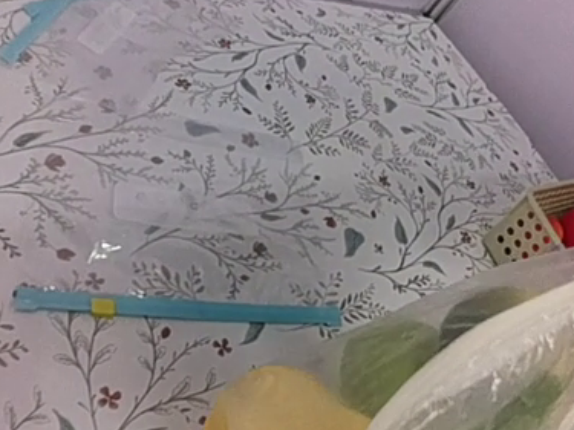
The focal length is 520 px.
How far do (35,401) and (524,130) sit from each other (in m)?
0.79

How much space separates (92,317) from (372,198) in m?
0.28

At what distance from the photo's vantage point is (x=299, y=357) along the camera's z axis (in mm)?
353

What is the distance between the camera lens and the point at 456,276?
477 millimetres

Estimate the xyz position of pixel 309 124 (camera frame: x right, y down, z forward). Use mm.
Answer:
(22, -88, 504)

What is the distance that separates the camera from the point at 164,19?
0.50 metres

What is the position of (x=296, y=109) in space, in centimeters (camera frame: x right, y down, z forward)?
(0.8, -10.4, 50.9)

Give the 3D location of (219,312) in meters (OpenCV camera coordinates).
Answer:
(-0.046, 0.066, 0.346)

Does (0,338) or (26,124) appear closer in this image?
(0,338)

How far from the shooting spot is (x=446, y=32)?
87.9 cm

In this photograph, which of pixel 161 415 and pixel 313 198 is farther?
pixel 313 198

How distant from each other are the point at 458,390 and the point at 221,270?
10.63 inches

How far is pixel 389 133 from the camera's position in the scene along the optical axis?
0.56 meters

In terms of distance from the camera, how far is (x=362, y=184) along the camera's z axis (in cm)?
49.0

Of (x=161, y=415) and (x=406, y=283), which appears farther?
(x=406, y=283)

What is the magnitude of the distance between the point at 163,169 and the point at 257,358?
0.530 ft

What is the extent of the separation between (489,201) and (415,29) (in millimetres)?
336

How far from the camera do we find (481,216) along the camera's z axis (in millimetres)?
552

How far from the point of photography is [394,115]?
586 mm

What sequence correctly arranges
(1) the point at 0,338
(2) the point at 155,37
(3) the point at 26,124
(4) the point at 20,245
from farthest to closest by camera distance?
1. (2) the point at 155,37
2. (3) the point at 26,124
3. (4) the point at 20,245
4. (1) the point at 0,338

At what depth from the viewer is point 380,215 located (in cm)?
47.6

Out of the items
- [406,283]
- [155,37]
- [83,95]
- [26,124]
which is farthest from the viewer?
[155,37]

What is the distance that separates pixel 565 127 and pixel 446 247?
0.41 metres
